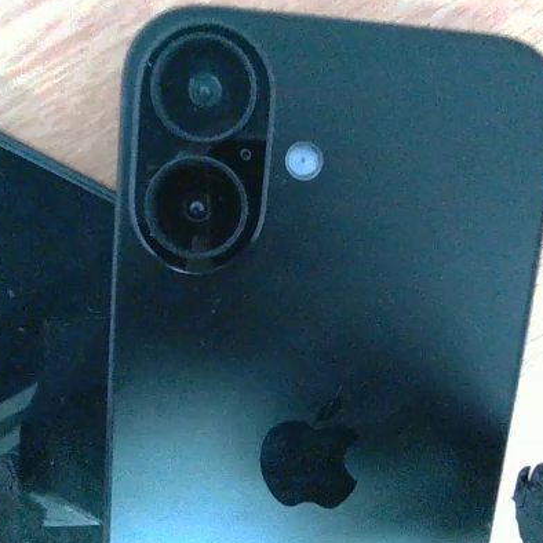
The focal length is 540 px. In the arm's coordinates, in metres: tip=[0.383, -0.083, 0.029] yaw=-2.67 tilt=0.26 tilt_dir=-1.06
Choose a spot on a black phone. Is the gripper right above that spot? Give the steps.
Black phone: pixel (335, 181)
Spot straight below the gripper: (265, 492)
Gap right in the image ~ 0.012 m
Gap up in the image ~ 0.054 m
Image right, in the arm's axes = (cos(yaw), sin(yaw)) = (cos(-2.67), sin(-2.67)) = (-0.891, -0.454)
Image up, in the arm's axes = (-sin(yaw), cos(yaw)) = (0.454, -0.891)
Move = gap right * image right + gap up * image up = 0.012 * (-0.891, -0.454) + 0.054 * (0.454, -0.891) = (0.014, -0.054) m
New position = tip + move = (0.383, -0.083) + (0.014, -0.054) = (0.397, -0.137) m
Length of the move = sqrt(0.014**2 + (-0.054)**2) = 0.056 m
Lined up (within 0.02 m)? 0.056 >= 0.02, so no
